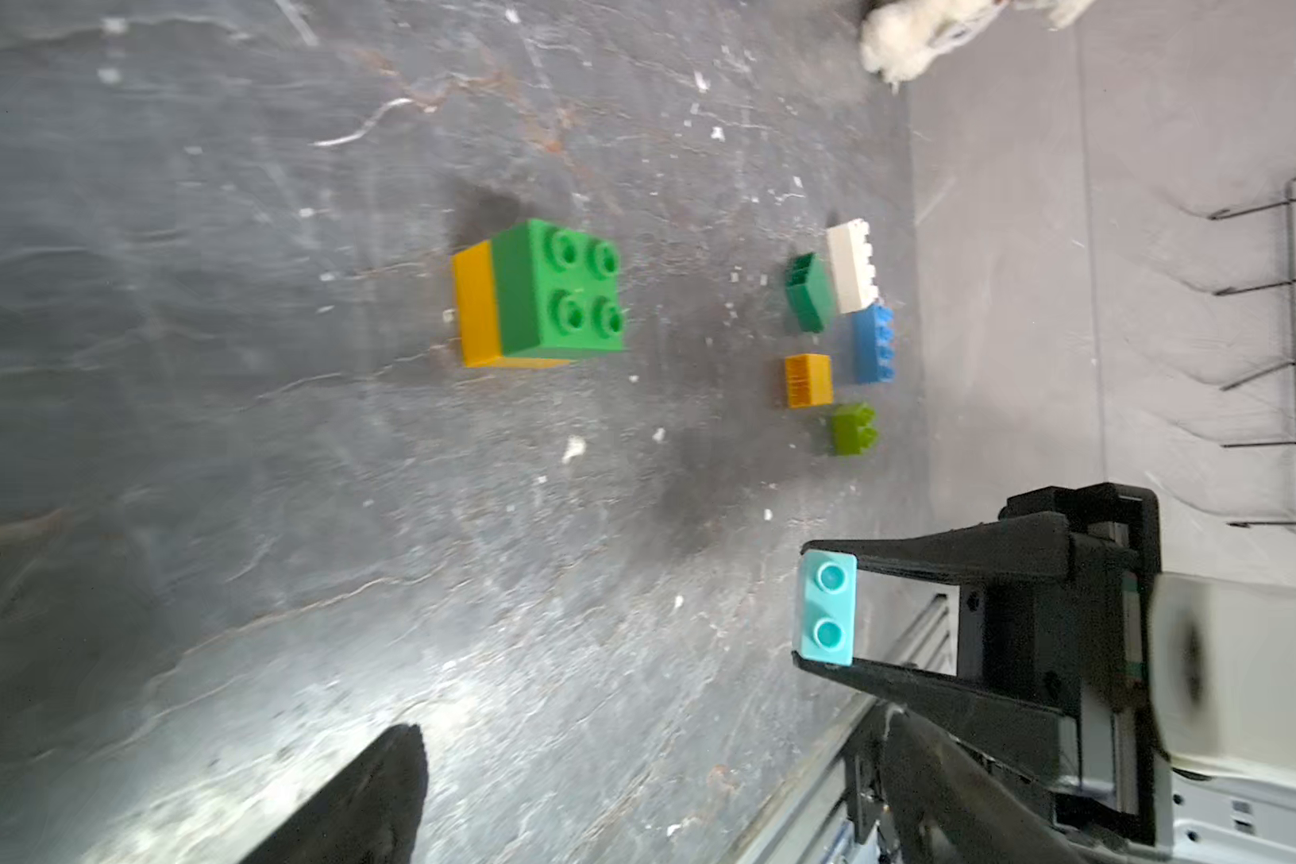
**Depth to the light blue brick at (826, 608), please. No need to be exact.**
around 17 cm

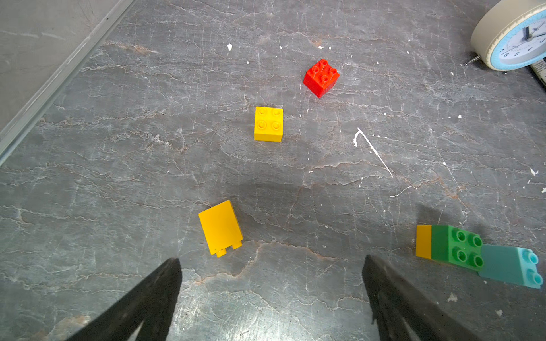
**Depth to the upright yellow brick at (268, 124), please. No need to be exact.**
around 21 cm

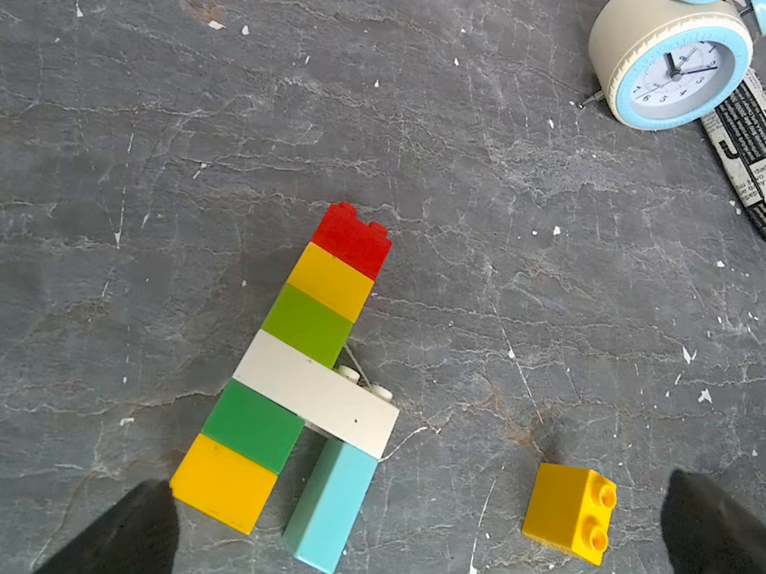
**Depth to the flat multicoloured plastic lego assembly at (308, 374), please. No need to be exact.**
around 20 cm

